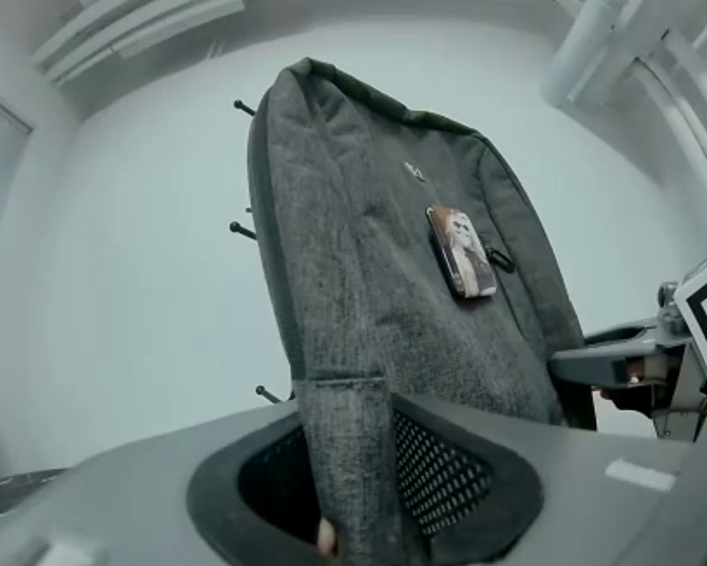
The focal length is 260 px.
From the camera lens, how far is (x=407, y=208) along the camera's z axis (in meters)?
0.174

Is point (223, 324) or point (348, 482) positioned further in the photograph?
point (223, 324)

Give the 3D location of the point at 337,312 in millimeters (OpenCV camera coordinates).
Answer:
(-6, 10, 92)

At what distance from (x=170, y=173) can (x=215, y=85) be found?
1.856 feet

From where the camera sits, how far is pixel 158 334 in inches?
30.18

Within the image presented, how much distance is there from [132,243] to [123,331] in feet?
1.157

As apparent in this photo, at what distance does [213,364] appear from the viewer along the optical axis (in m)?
0.729

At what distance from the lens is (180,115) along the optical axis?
1020mm

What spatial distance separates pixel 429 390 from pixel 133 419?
107.7cm

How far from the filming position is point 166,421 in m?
0.692

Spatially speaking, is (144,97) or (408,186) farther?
(144,97)

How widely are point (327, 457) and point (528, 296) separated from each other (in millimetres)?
216

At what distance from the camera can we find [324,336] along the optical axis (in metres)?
0.088

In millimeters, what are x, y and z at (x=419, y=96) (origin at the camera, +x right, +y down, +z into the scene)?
(271, -776, 917)

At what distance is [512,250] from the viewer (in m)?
0.220

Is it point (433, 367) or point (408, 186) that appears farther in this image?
point (408, 186)

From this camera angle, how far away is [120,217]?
90.9cm

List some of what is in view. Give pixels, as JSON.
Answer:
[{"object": "grey fabric strip", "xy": [356, 523]}]
